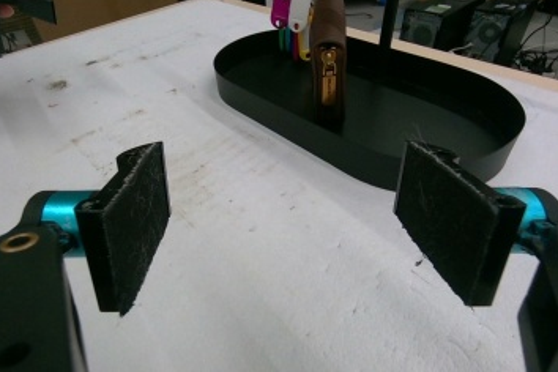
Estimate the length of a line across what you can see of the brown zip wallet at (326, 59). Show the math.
Real span ≈ 2.7 cm
Edge pixels: (311, 59), (345, 59)
Apparent span = 345 − 311 = 34 px
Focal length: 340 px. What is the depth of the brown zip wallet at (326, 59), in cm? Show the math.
Distance from the camera = focal length × real span / apparent span = 340 × 2.7 / 34 = 27.0 cm
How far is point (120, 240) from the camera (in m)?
0.078
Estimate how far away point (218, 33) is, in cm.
51.0
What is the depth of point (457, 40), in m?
1.482
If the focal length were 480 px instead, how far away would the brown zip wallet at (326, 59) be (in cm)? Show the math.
Distance from the camera = focal length × real span / apparent span = 480 × 2.7 / 34 = 38.1 cm
